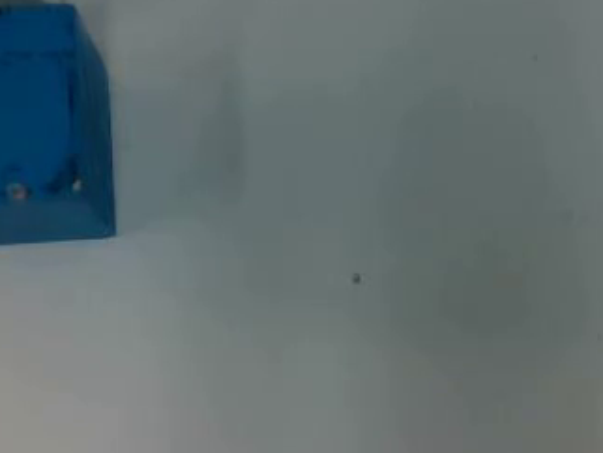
From the camera's point of view, is the surface at 527,435 more than 41 cm away? Answer yes or no. Answer: no
From the surface at 527,435, how far is the surface at 562,345? Give it in cm. Digits only. Answer: 2.8
camera to the surface at 562,345 distance pls
Give it in cm. Digits only. Answer: 32.1
Using depth, how far is the surface at 510,12 from the surface at 439,21? Give it in cm. Digits only. Answer: 2.2
How far does the camera sit from the surface at 439,21? Give it in cm. Digits only. Answer: 34.4
